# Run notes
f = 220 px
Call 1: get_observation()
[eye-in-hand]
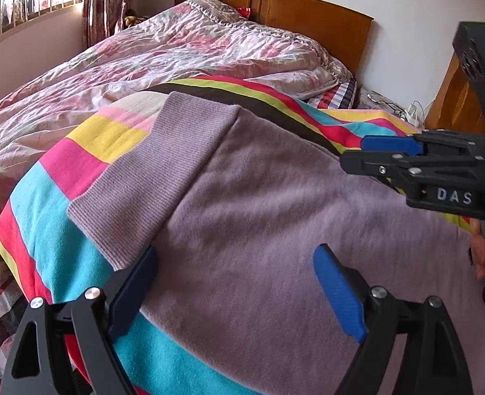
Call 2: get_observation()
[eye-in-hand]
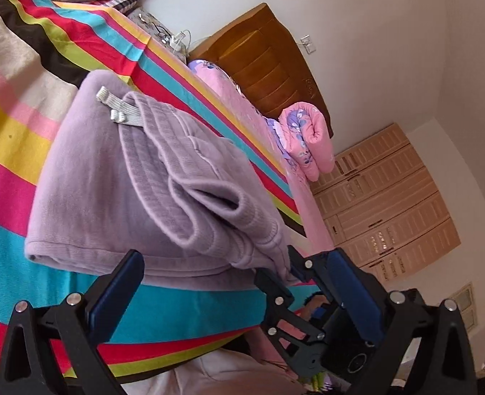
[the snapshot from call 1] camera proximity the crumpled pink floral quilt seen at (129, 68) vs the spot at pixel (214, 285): spot at pixel (214, 285)
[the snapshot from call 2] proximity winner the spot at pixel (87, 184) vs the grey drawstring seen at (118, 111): spot at pixel (87, 184)
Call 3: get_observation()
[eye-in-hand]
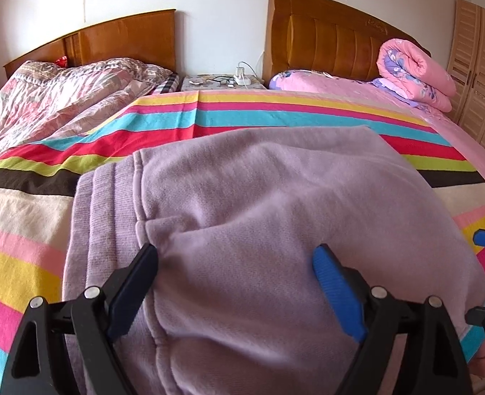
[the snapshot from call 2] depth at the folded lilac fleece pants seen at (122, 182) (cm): 16.6
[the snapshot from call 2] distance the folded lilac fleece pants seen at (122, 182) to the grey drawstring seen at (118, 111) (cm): 7.2
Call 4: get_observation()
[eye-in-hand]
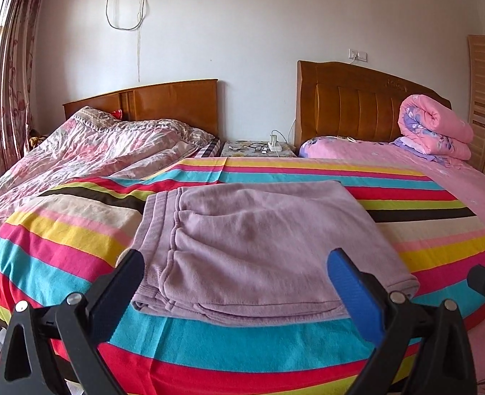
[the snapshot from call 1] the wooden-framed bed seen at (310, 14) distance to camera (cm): 99.5
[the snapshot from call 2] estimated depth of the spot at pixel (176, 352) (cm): 17.1
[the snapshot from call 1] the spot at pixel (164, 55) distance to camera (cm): 86.1
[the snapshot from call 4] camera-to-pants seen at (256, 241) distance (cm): 25.3
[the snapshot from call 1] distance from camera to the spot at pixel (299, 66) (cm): 87.0
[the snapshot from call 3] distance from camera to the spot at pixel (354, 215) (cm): 14.2
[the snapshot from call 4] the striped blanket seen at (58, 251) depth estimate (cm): 24.6
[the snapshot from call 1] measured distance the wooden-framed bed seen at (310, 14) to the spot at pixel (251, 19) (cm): 41.6
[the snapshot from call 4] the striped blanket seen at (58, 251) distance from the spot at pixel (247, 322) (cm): 29.7
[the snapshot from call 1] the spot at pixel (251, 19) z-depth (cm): 117.9
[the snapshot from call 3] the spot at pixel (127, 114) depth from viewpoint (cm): 33.1
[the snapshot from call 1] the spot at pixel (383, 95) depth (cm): 115.5
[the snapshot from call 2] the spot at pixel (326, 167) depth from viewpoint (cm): 195.7
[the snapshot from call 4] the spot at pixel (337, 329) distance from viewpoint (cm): 18.7
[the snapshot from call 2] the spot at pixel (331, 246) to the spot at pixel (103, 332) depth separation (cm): 176.3
